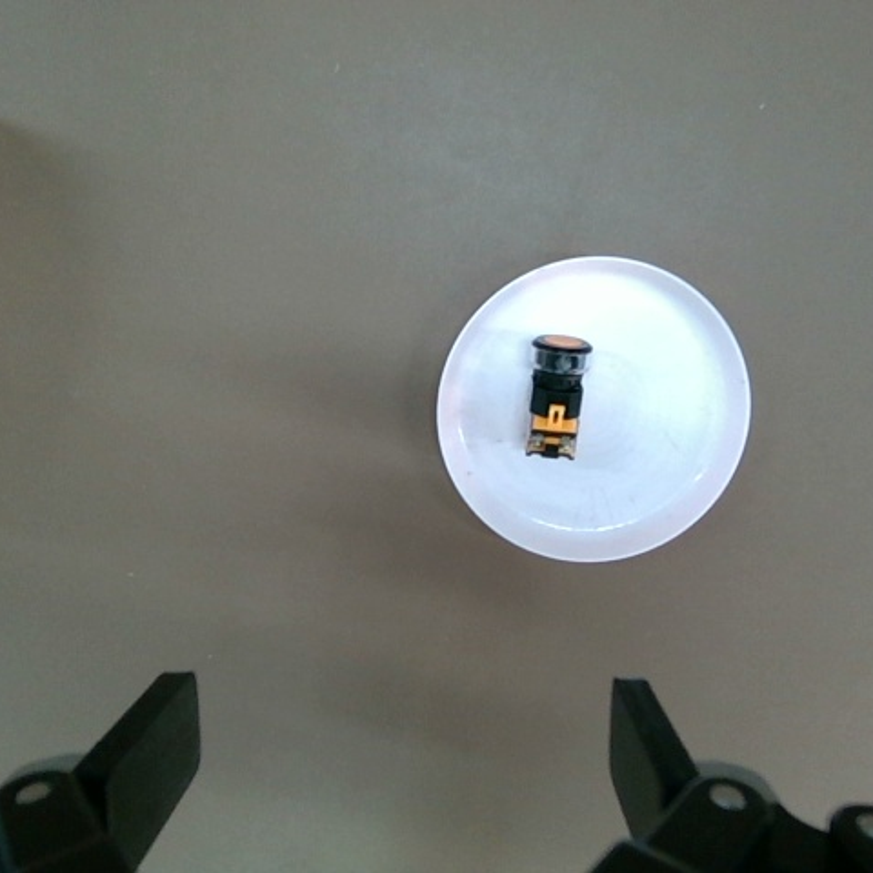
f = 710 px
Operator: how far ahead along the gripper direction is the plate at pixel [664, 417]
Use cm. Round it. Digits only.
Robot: 27
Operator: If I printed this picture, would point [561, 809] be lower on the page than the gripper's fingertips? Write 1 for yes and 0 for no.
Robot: 1
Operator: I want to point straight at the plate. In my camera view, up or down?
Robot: up
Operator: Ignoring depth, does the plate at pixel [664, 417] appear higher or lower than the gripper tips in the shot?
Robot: higher
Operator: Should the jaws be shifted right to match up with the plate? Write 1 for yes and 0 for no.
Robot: 1
